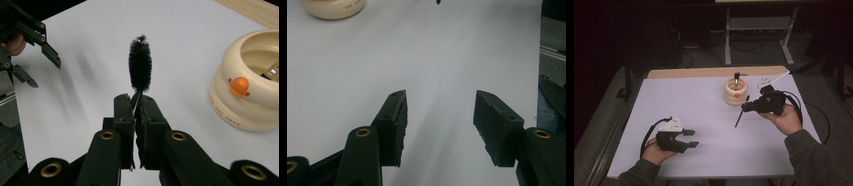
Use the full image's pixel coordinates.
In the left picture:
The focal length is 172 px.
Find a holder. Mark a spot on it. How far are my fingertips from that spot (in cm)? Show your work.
Where the fingertips would meet: at (128, 105), depth ≈ 11.2 cm
Holder: at (251, 95), depth ≈ 17.9 cm
Ahead = object depth - fingertip depth = 17.9 - 11.2 = 6.7 cm
Right of the fingertips ≈ 13.5 cm
Down from the fingertips ≈ -0.6 cm
Distance = √(ahead² + right² + down²) = √(6.7² + 13.5² + (-0.6)²) = 15.1 cm
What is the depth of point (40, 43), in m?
0.264
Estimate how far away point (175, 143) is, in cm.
6.7
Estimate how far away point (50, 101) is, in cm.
34.4
